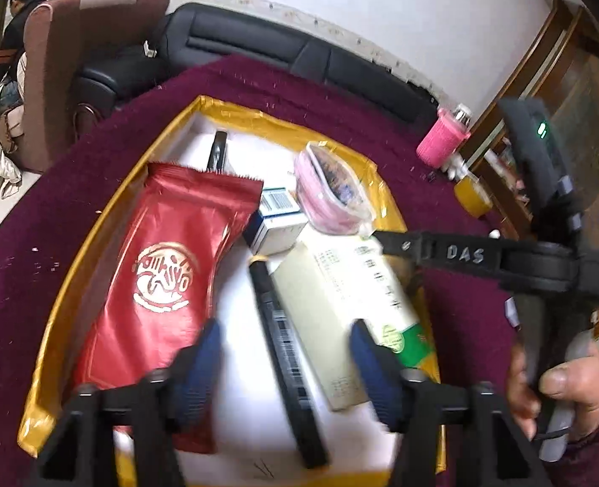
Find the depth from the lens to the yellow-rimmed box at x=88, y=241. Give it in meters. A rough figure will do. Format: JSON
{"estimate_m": 0.10}
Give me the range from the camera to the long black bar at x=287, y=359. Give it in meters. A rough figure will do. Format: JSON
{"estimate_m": 0.14}
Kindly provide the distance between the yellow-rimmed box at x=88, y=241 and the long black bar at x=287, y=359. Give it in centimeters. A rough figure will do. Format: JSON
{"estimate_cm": 13}
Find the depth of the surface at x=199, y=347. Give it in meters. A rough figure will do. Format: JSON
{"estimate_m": 0.09}
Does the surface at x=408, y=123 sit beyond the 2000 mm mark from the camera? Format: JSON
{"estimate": false}
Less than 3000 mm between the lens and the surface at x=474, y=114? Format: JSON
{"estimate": true}
